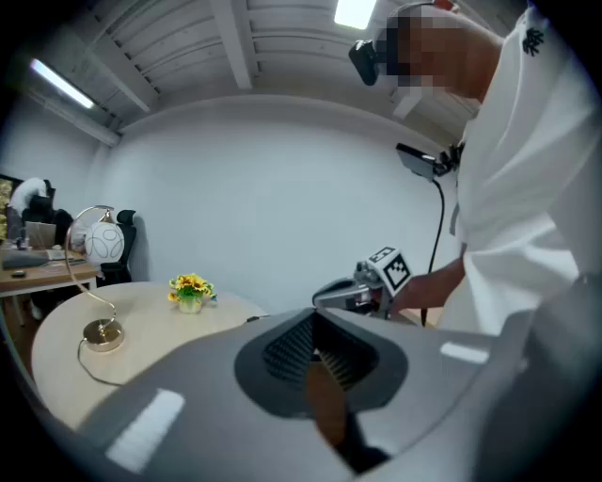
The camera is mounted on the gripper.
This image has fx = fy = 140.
Judging by eye, pixel x=198, y=176 is 1091 mm from the camera.
Straight-line distance, pixel x=299, y=361 to pixel x=405, y=234: 1444 mm.
Relative to the camera, pixel x=387, y=300 sits at a depth of 237 mm.
